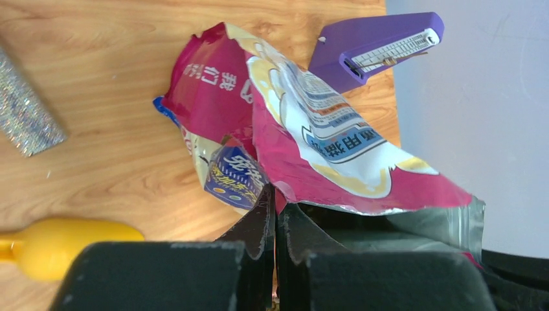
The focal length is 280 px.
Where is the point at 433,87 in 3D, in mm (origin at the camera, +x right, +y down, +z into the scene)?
(364, -168, 657)

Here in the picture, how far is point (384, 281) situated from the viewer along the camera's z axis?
0.105ft

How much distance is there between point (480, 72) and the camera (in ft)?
1.905

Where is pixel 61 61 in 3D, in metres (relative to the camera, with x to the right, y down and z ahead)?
(-0.231, -0.102, 0.293)

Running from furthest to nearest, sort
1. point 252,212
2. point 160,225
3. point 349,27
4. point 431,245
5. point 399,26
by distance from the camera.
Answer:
point 349,27 → point 399,26 → point 160,225 → point 431,245 → point 252,212

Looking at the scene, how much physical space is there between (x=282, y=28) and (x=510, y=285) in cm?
44.0

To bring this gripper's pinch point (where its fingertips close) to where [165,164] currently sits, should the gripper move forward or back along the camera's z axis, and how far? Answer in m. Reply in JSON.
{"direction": "forward", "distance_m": 0.213}

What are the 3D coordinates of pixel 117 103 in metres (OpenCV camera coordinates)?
(-0.190, -0.064, 0.326)

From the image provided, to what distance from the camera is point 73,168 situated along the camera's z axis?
0.303 metres

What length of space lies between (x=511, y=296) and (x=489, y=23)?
557 mm

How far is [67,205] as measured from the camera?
11.88 inches

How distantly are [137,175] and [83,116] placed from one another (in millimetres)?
88

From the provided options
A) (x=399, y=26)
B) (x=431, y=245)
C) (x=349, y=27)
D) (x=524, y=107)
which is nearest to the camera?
(x=431, y=245)

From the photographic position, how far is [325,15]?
0.528 metres

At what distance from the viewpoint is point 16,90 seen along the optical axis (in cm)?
24.8

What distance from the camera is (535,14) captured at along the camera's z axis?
0.499m

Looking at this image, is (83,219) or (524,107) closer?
(83,219)

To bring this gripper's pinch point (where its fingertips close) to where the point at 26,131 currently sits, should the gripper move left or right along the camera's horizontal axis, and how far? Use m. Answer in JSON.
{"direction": "left", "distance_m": 0.230}

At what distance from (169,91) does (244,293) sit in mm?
345

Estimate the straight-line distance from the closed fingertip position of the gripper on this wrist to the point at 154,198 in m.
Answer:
0.263

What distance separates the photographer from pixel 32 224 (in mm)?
284

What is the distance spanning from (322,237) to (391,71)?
2.227 ft

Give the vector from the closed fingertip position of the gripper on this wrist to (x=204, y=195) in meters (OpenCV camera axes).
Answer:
(-0.105, 0.036, 0.247)

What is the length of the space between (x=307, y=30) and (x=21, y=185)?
462 millimetres

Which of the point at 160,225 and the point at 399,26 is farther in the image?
the point at 399,26

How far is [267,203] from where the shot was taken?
0.370 feet
